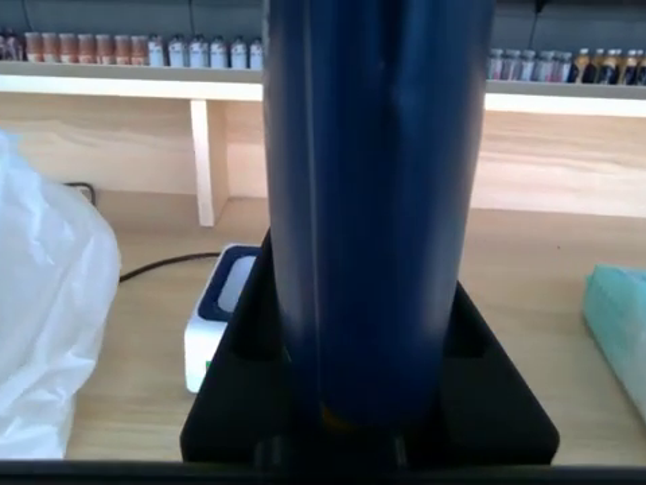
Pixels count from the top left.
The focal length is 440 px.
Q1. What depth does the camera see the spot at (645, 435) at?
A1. The camera is 312 mm from the spot at (645, 435).

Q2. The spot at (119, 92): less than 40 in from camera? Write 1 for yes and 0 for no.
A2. 1

